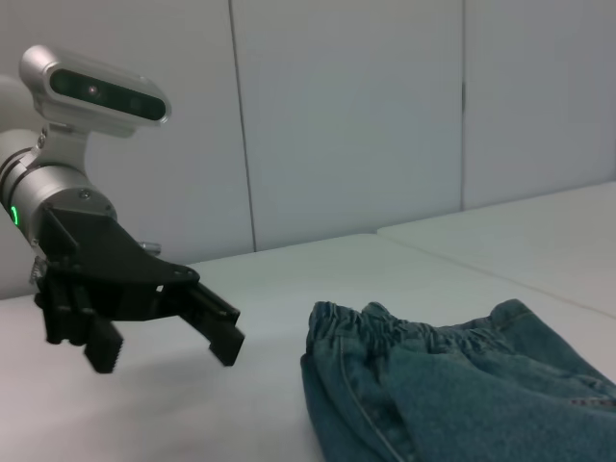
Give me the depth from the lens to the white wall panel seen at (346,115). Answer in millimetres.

875 millimetres.

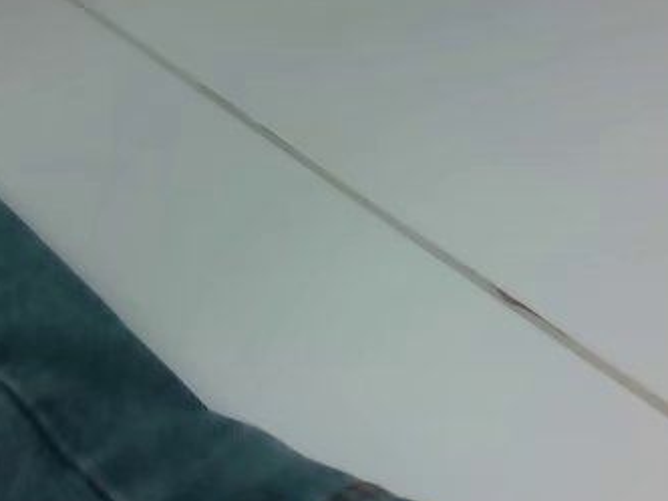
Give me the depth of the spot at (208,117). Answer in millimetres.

460 millimetres.

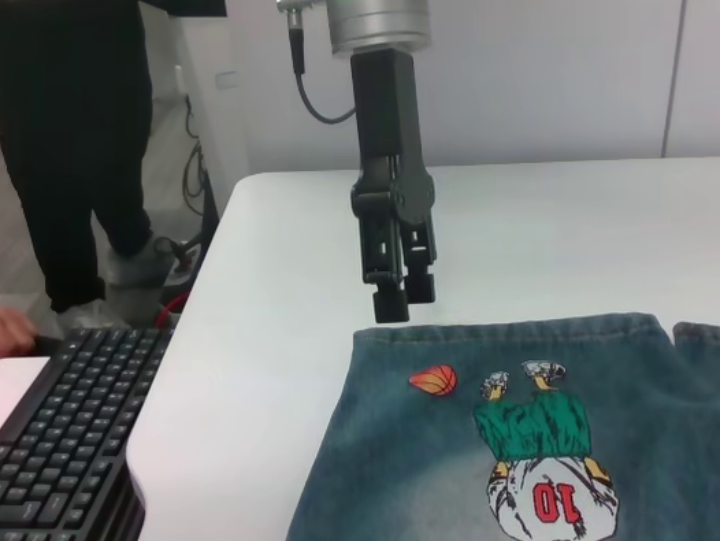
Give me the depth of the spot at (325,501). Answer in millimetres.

373 millimetres.

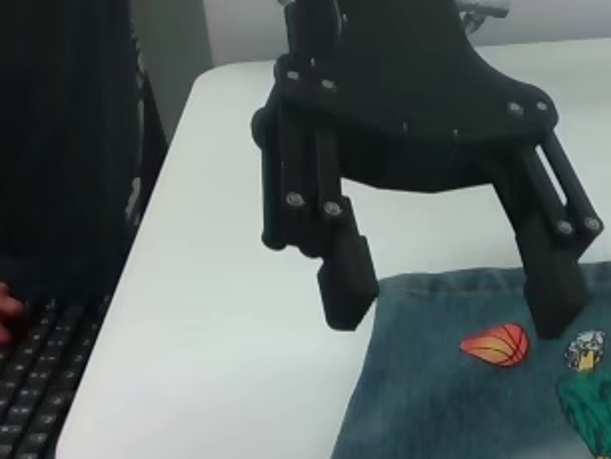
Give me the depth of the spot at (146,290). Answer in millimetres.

537 millimetres.

